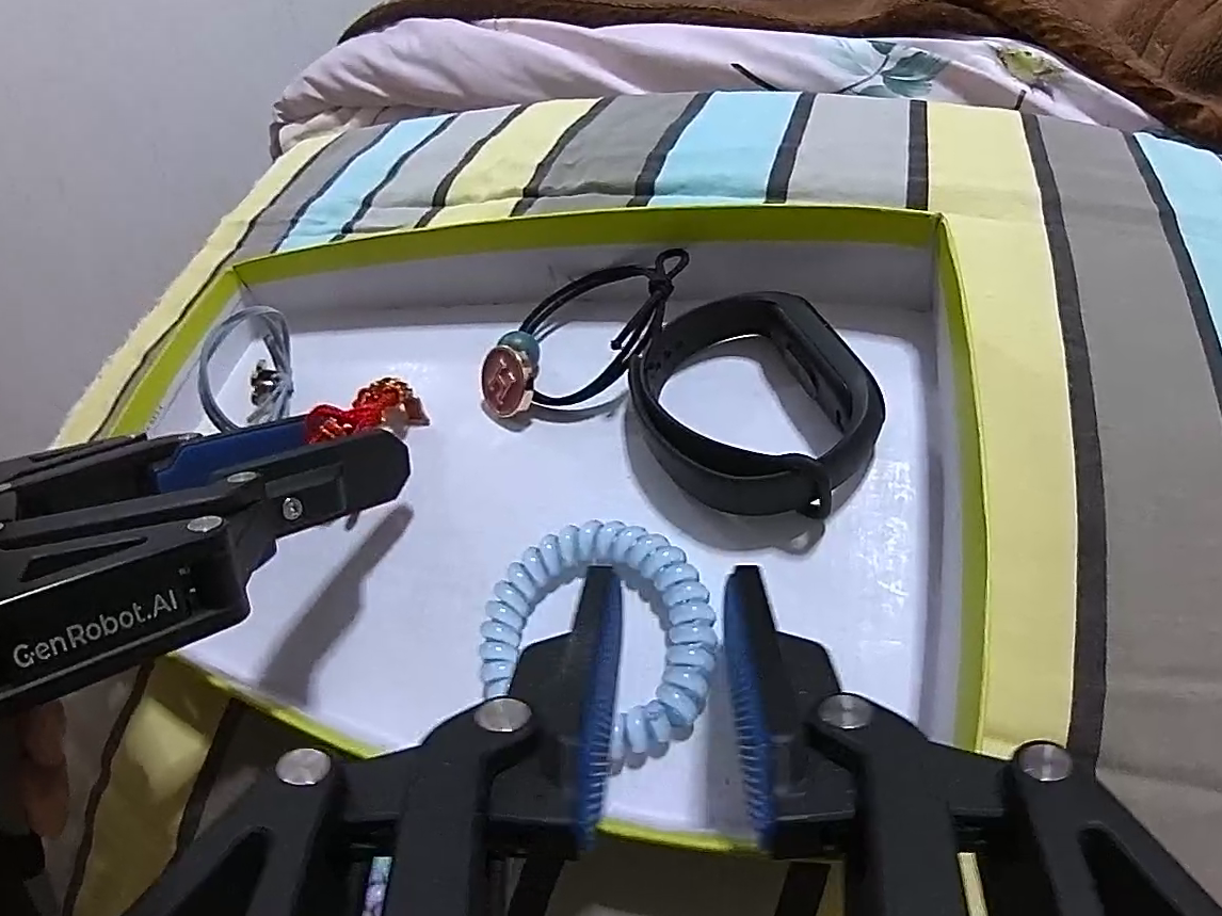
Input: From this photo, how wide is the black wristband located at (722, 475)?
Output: 5.3cm
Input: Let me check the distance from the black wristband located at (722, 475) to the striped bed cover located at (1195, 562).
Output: 11.9cm
